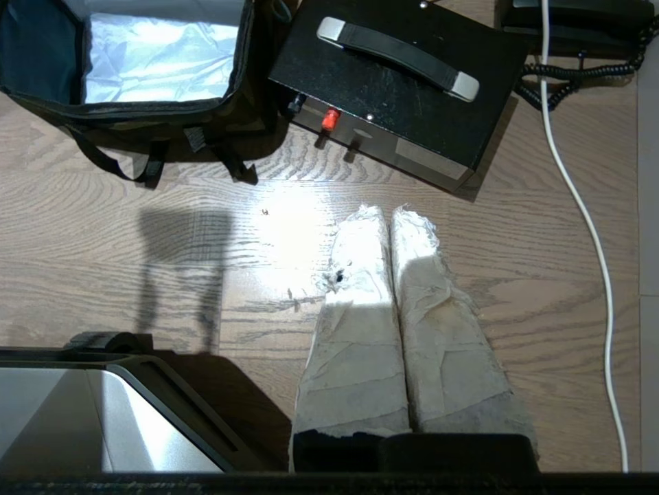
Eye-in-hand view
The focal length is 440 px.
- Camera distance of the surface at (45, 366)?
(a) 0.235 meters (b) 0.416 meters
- (b) 0.416 meters
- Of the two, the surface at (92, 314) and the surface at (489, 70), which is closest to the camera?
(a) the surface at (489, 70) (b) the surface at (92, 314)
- (a) the surface at (489, 70)
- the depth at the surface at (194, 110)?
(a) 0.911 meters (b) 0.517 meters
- (b) 0.517 meters
